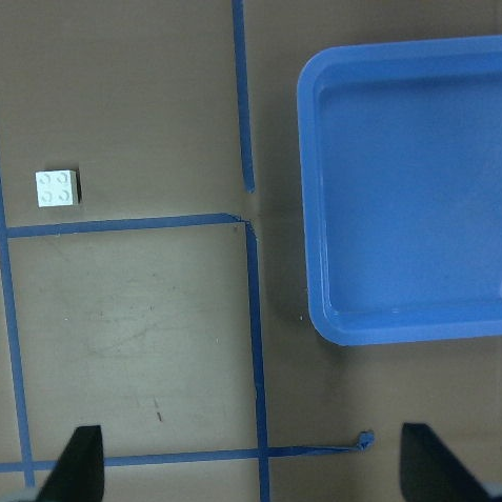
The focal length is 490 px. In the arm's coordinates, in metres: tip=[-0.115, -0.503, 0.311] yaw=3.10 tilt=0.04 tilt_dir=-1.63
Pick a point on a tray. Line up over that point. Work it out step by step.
Tray: pixel (425, 136)
Where the gripper would land: (231, 290)
Error right in the image ≈ 0.184 m
Error up in the image ≈ 0.144 m
Image right, in the arm's axes = (cos(yaw), sin(yaw)) = (cos(3.10), sin(3.10)) = (-0.999, 0.042)
Image up, in the arm's axes = (-sin(yaw), cos(yaw)) = (-0.042, -0.999)
Move = error right × image right + error up × image up = 0.184 × (-0.999, 0.042) + 0.144 × (-0.042, -0.999) = (-0.190, -0.136) m
Goal = tip + move = (-0.115, -0.503) + (-0.190, -0.136) = (-0.305, -0.639) m
Length of the move = √((-0.190)² + (-0.136)²) = 0.234 m
Lined up to begin with (within 0.02 m)? 0.234 ≥ 0.02, so no
